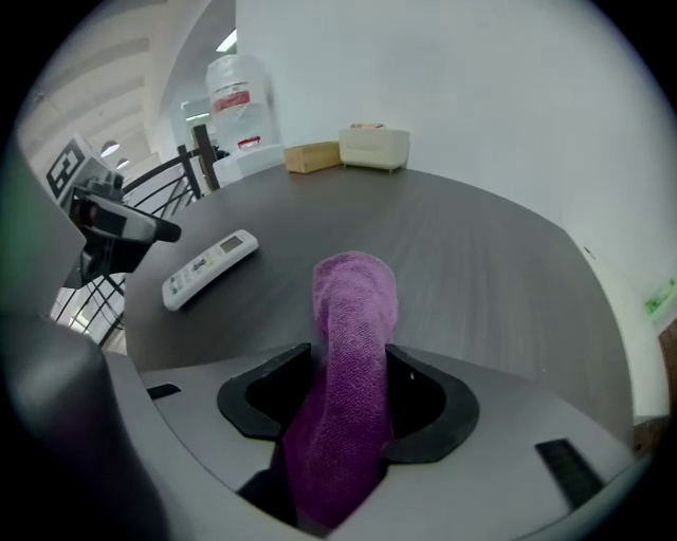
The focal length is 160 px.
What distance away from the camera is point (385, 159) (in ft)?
1.333

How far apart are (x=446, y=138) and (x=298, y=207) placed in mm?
500

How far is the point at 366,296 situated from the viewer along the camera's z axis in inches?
3.67

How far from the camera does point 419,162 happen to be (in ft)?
1.492

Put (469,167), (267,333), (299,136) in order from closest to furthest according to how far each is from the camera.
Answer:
(267,333)
(469,167)
(299,136)

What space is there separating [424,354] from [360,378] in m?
0.036

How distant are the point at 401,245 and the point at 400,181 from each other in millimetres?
284

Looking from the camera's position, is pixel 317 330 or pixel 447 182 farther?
pixel 447 182

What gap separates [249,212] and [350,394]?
0.341 m

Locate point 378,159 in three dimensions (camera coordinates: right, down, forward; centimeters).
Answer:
(10.3, -32.6, 41.7)

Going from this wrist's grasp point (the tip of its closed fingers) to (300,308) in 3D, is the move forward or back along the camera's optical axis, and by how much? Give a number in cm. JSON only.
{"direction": "forward", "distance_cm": 2.8}

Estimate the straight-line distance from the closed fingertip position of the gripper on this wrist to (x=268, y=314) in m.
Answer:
0.066

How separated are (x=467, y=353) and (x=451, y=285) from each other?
0.068 m

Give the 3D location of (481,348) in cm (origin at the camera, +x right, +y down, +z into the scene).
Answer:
(11.2, 6.5, 9.7)

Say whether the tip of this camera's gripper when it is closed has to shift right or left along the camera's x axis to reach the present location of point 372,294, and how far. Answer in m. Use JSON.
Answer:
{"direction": "right", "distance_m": 0.025}

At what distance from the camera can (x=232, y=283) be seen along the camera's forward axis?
157mm

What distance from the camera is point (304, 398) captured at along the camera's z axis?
83 mm

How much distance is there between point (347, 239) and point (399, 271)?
78 millimetres

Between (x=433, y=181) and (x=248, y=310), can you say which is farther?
(x=433, y=181)

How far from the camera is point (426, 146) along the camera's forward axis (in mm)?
408

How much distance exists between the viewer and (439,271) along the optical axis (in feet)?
0.513

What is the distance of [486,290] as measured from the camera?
13.4 cm

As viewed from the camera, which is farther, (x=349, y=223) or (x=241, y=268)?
(x=349, y=223)

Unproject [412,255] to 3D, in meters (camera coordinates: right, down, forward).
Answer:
(0.079, -0.015, 0.175)

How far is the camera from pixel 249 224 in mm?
250

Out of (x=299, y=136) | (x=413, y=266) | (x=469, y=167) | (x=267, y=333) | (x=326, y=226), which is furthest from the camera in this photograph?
(x=299, y=136)

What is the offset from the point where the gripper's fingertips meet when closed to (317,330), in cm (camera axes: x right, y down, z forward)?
(-1.3, -0.4, 1.3)
